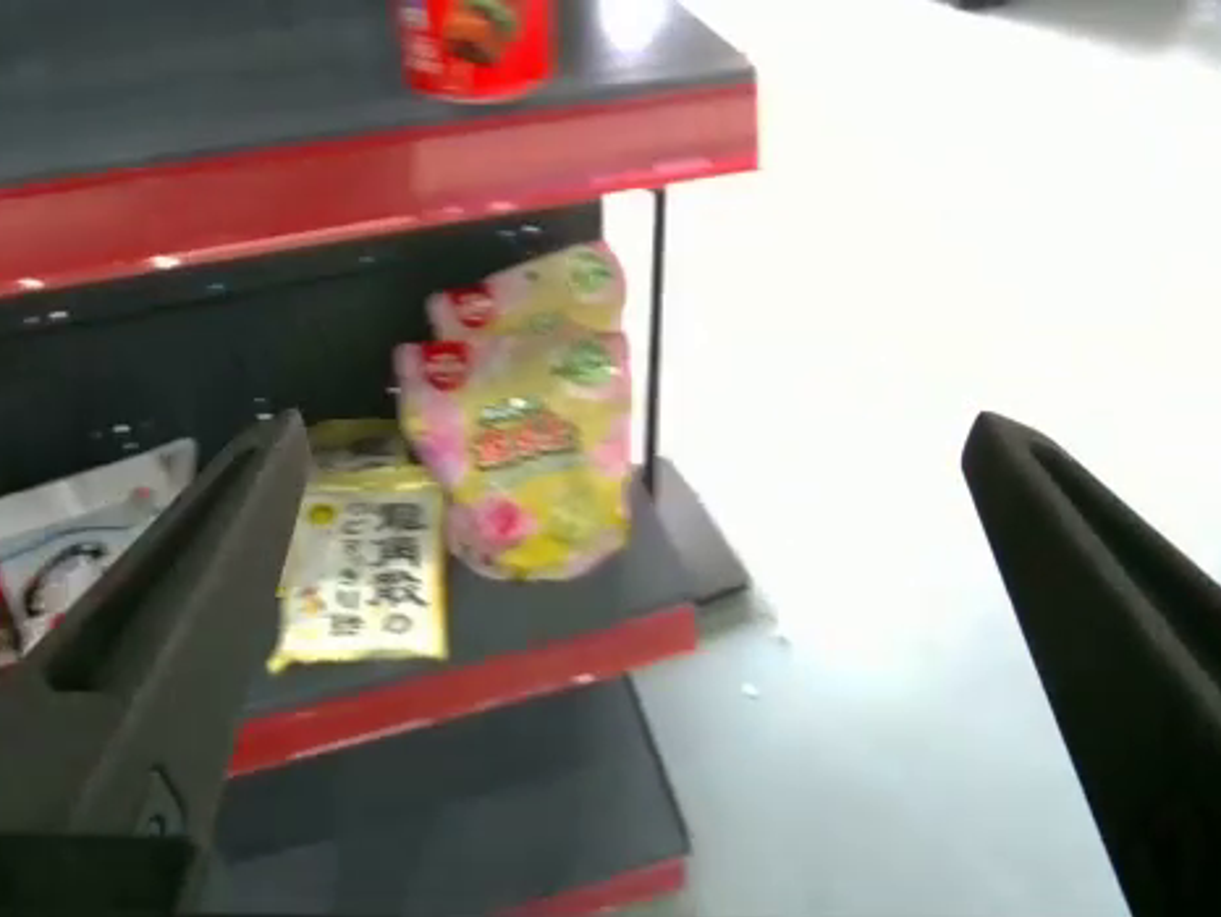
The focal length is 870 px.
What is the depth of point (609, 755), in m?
1.05
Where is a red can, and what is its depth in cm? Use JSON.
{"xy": [454, 74], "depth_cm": 36.2}
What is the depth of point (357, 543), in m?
0.71
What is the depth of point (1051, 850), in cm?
108.8
